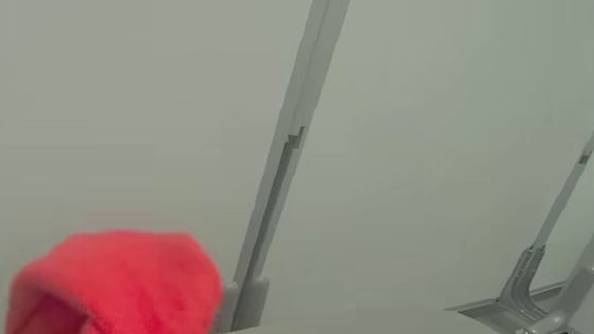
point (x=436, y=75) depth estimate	969mm
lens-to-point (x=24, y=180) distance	519mm
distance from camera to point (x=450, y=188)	1136mm
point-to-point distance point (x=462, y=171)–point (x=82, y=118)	815mm
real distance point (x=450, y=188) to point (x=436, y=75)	266mm
